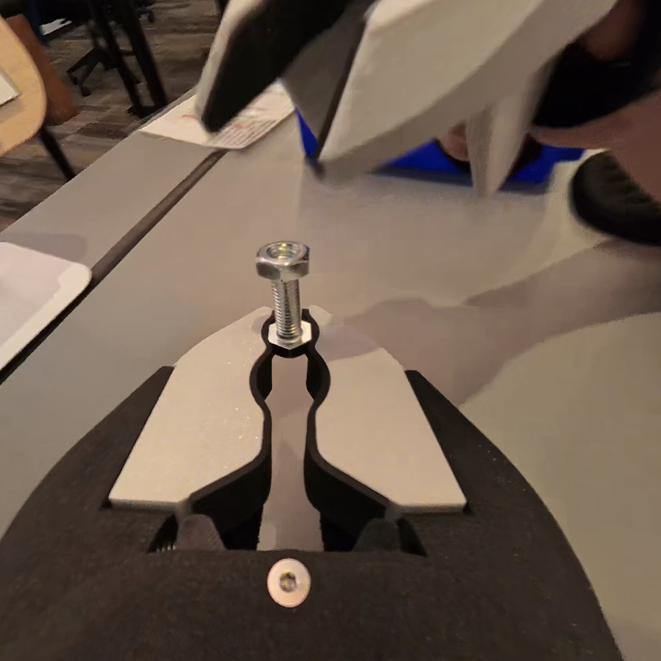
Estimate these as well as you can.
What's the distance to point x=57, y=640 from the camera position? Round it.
0.04 metres.

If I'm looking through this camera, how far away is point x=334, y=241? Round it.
0.34 metres.

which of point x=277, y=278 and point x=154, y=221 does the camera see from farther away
Point x=154, y=221.

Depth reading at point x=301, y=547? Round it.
0.19 metres.

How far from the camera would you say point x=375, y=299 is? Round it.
0.30 metres.

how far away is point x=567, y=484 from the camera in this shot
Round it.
0.21 metres.

